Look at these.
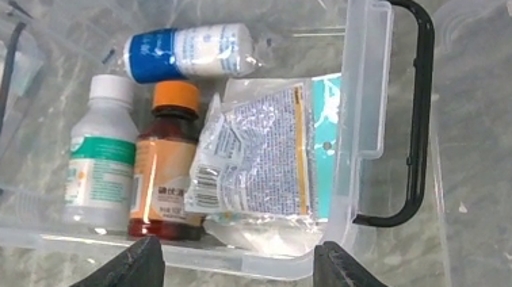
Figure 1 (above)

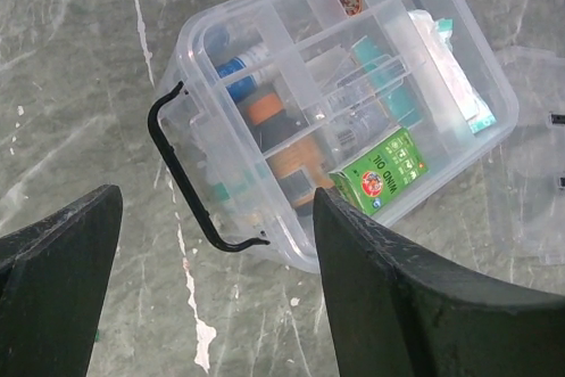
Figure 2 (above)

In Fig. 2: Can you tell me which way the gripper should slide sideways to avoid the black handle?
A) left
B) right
B) right
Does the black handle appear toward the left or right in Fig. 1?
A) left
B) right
B) right
